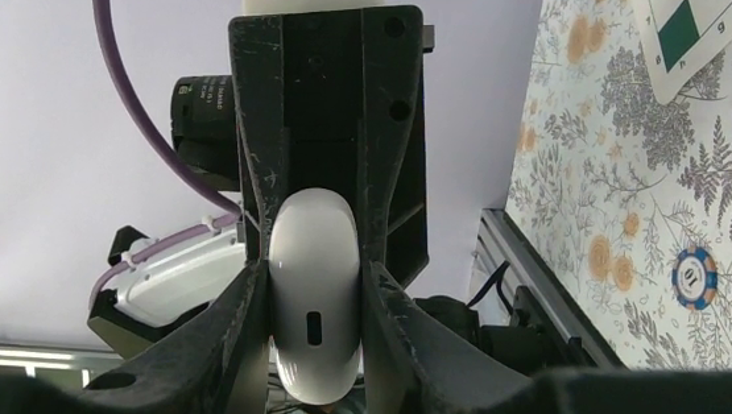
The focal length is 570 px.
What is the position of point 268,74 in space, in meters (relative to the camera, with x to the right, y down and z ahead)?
(-0.036, -0.049, 0.207)

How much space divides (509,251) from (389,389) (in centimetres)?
66.3

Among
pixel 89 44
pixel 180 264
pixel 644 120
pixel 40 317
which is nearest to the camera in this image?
pixel 180 264

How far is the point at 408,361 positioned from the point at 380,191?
110 mm

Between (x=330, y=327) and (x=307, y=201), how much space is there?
3.1 cm

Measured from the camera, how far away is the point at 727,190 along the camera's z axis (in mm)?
356

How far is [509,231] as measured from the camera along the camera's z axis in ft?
2.479

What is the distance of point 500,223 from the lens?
79.3 cm

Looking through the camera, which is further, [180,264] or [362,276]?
[180,264]

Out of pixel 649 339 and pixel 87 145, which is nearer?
pixel 649 339

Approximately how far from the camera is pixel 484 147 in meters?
0.833

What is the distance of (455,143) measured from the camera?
32.60 inches

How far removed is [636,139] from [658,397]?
47.1 cm

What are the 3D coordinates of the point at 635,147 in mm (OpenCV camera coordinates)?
(208, -47, 459)

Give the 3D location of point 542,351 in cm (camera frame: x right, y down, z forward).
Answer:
(17.0, 14.0, 56.8)

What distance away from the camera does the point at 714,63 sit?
1.223ft

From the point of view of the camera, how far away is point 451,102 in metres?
0.806

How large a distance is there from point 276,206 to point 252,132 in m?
0.031

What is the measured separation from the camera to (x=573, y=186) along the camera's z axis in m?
0.565

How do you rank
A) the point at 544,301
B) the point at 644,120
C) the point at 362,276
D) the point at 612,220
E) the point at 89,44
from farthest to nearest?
the point at 89,44 → the point at 544,301 → the point at 612,220 → the point at 644,120 → the point at 362,276

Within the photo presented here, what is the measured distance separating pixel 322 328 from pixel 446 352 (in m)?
0.055

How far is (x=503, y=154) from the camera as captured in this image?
33.03 inches

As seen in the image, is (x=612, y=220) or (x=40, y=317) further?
(x=40, y=317)
